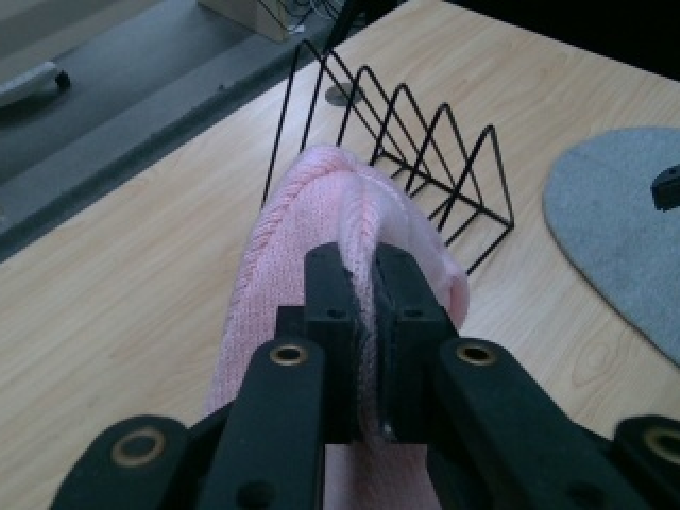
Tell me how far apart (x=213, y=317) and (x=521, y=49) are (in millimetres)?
504

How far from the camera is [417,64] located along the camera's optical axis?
596 millimetres

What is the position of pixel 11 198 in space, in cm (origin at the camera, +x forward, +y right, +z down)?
(134.9, -101.6, -17.4)

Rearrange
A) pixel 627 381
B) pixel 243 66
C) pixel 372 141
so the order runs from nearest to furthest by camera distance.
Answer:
pixel 627 381 → pixel 372 141 → pixel 243 66

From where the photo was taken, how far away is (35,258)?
1.486 feet

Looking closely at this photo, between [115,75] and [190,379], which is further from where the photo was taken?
[115,75]

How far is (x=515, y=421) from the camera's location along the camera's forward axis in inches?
2.33

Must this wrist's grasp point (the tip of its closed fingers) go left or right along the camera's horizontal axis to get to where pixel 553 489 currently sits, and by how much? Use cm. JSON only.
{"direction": "right", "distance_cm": 2.0}

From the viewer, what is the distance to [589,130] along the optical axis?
1.665ft

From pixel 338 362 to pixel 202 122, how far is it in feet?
5.089

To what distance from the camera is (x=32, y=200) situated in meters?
1.335

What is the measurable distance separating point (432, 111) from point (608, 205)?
0.691 feet

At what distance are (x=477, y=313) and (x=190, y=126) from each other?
52.47 inches

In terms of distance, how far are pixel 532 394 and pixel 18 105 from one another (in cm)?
205.5

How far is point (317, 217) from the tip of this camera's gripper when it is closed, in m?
0.025

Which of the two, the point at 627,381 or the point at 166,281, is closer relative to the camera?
the point at 627,381

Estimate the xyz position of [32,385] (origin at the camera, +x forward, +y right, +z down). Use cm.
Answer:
(37.3, -26.2, 11.1)

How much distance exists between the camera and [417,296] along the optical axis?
0.285ft

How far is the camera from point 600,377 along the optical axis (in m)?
0.355

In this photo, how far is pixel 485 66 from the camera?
0.584 metres

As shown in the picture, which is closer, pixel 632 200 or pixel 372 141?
pixel 632 200

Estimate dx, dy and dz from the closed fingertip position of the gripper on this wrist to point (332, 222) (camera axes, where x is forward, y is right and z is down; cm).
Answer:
(1.2, -0.4, -1.6)

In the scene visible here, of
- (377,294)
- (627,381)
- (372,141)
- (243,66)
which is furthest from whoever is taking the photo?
(243,66)

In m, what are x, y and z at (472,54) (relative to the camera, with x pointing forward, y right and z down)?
(0.601, 0.169, -0.258)

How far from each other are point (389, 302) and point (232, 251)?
37.5 centimetres

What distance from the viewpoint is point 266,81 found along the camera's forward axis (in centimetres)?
159.6

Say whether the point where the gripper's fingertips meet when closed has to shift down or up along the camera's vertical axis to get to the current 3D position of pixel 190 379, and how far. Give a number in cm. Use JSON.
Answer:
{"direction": "down", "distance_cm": 9.5}
